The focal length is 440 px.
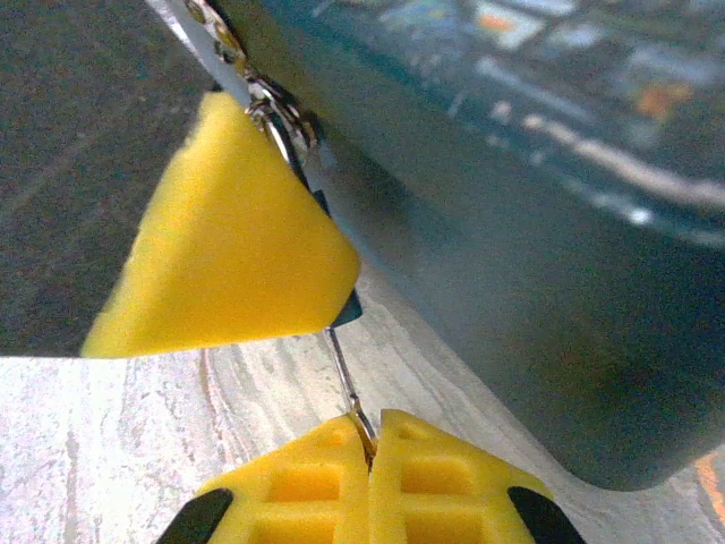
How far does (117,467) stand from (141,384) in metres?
0.03

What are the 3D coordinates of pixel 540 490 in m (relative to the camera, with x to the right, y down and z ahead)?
(0.025, 0.031, 0.062)

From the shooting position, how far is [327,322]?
0.08 meters

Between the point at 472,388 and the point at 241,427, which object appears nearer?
the point at 472,388

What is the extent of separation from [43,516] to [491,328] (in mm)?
157

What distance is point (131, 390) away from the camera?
0.499ft

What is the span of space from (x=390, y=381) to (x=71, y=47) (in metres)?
0.10

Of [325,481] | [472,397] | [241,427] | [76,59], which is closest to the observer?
[76,59]

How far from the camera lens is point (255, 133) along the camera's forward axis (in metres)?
0.06

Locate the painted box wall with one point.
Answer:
(532, 204)

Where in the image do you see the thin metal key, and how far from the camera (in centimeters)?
[342, 367], 11.1 centimeters

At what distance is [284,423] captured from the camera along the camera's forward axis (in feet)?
0.40

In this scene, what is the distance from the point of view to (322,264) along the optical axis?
0.240ft

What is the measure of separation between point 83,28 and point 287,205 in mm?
30

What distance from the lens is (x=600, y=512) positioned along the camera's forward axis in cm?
8.6

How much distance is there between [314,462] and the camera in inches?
2.82

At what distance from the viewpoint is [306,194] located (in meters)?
0.07

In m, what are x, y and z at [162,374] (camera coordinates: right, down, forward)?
(-0.069, 0.035, 0.150)

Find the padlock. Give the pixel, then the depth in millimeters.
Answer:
(349, 309), 84 millimeters

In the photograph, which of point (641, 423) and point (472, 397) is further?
point (472, 397)
